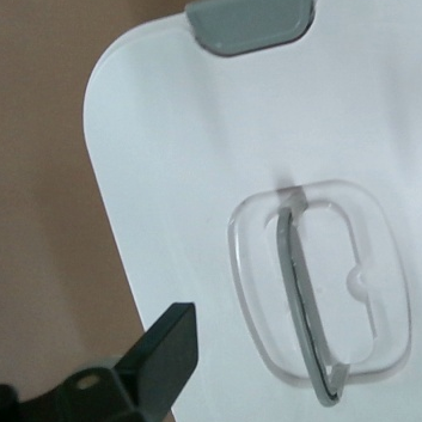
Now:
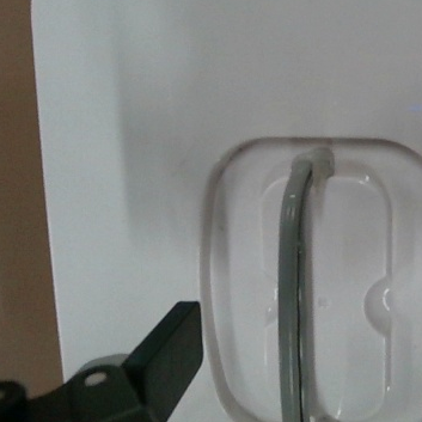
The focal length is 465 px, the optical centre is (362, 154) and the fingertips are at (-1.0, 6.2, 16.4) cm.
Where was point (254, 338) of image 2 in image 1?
[280, 323]
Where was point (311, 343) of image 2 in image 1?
[317, 318]
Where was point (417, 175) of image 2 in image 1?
[362, 198]
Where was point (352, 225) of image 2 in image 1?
[327, 237]
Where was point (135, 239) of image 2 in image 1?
[189, 274]
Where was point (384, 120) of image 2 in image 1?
[332, 167]
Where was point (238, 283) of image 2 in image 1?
[262, 289]
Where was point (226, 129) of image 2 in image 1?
[233, 192]
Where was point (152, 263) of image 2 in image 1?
[202, 287]
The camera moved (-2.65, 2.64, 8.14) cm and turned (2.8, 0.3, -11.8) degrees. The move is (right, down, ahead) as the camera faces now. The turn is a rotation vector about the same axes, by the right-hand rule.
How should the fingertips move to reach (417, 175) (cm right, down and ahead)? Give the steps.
Same point in image 1: (362, 198)
Lens distortion: small
With the camera's turn undone = (362, 198) rotated by (-2.8, -0.3, 11.8) degrees = (348, 220)
Disparity in x = 348 - 417 = -69 px
Pixels from centre = 348 - 362 = -14 px
Depth = (focal length * move right - pixels from centre * move ahead) / disparity = (465 * (-2.65) - (-14) * 8.14) / (-69) = (-1232.25 - (-113.96)) / (-69) = -1118.29 / (-69) = 16.2 cm
Right of the camera = (x - centre x) * depth / focal length = (417 - 362) * 16.2 / 465 = 1.9 cm
Down from the camera = (y - centre y) * depth / focal length = (175 - 154) * 16.2 / 465 = 0.7 cm
Offset = (right, down, depth) - fingertips = (1.9, 0.7, 16.2) - (-1.0, 6.2, 16.4) = (2.9, -5.5, -0.2) cm
Would the fingertips close on that exact spot? no
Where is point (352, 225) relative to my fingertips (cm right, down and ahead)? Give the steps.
Same point in image 1: (327, 237)
Lens distortion: small
With the camera's turn undone = (327, 237) rotated by (-2.8, -0.3, 11.8) degrees = (305, 251)
Disparity in x = 305 - 352 = -47 px
Pixels from centre = 305 - 362 = -57 px
Depth = (focal length * move right - pixels from centre * move ahead) / disparity = (465 * (-2.65) - (-57) * 8.14) / (-47) = (-1232.25 - (-463.98)) / (-47) = -768.27 / (-47) = 16.3 cm
Right of the camera = (x - centre x) * depth / focal length = (352 - 362) * 16.3 / 465 = -0.4 cm
Down from the camera = (y - centre y) * depth / focal length = (225 - 154) * 16.3 / 465 = 2.5 cm
Offset = (right, down, depth) - fingertips = (-0.4, 2.5, 16.3) - (-1.0, 6.2, 16.4) = (0.6, -3.7, -0.1) cm
Would the fingertips close on that exact spot? no
